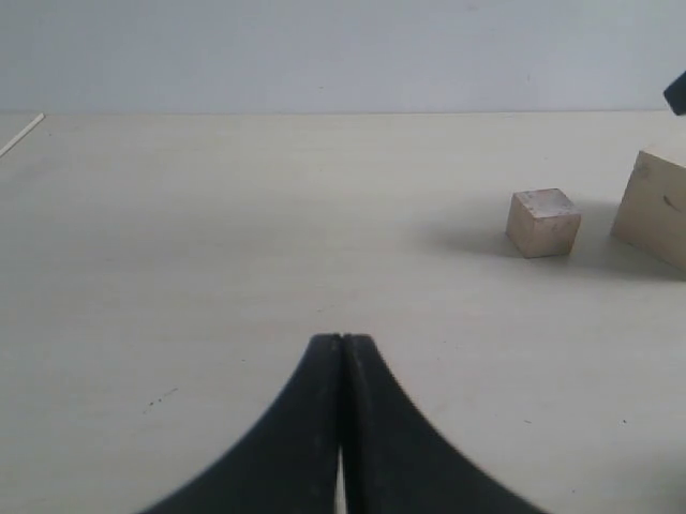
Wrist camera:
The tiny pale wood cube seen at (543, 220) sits 330 millimetres from the gripper's fingertips.
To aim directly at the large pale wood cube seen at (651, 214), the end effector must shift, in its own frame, down.
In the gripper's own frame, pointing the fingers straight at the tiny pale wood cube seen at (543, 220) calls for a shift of 154 millimetres to the right and 62 millimetres down.
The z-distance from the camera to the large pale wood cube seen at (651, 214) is 416 millimetres.
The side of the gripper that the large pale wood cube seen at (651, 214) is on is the right.
